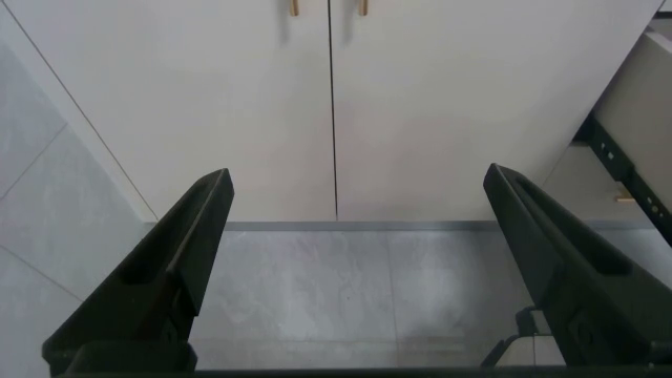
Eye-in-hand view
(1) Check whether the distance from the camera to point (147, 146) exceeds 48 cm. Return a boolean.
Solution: true
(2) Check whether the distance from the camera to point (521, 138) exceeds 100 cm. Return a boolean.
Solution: false
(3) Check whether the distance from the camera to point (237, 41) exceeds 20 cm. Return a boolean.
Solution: true
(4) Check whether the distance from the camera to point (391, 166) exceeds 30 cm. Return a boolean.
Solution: true
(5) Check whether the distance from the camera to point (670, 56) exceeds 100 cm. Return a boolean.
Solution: false
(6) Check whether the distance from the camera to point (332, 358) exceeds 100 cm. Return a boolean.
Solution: false
